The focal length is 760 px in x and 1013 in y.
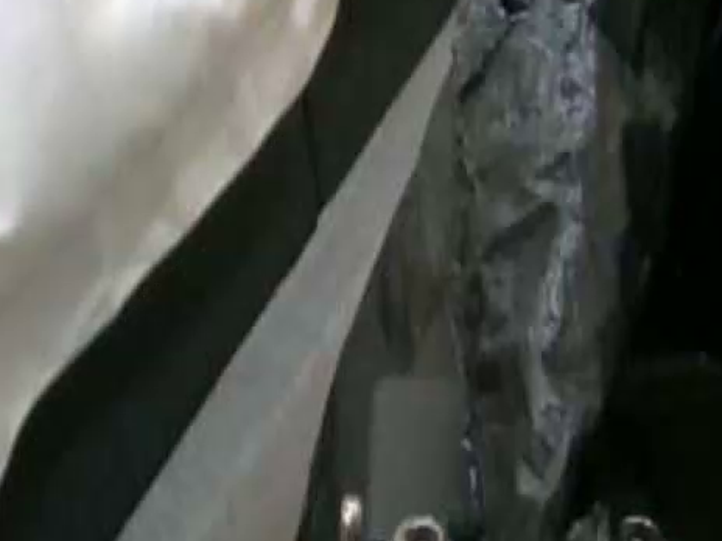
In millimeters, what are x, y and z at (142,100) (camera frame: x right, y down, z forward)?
(-60, -35, 220)

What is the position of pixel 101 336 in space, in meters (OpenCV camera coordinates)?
(-0.099, 0.020, 0.298)

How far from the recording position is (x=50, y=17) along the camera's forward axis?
0.602ft

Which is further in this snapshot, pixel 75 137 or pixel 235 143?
pixel 235 143

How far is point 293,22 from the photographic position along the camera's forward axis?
0.31 metres

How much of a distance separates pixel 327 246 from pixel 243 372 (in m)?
0.10

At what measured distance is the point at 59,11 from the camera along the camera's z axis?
18.5 cm

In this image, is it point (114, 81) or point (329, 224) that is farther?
point (329, 224)

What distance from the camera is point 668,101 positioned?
4.14 inches

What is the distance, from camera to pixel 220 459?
36.8cm

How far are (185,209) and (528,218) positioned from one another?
8.32 inches

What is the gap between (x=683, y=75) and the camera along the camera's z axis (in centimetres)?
10.6

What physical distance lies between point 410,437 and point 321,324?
1.067ft

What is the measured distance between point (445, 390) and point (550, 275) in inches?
0.89

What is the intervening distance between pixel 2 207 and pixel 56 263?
0.03 m

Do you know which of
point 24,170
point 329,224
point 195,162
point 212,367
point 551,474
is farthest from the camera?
point 329,224

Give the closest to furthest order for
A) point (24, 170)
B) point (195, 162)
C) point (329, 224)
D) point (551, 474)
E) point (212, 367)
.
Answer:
point (551, 474), point (24, 170), point (195, 162), point (212, 367), point (329, 224)

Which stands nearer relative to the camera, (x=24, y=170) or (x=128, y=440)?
(x=24, y=170)

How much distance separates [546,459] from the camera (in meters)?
0.09

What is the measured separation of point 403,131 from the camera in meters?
0.57

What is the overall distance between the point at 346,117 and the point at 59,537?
0.28 metres

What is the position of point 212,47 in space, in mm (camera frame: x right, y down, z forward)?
(-46, -52, 247)

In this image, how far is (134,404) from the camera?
0.33 meters
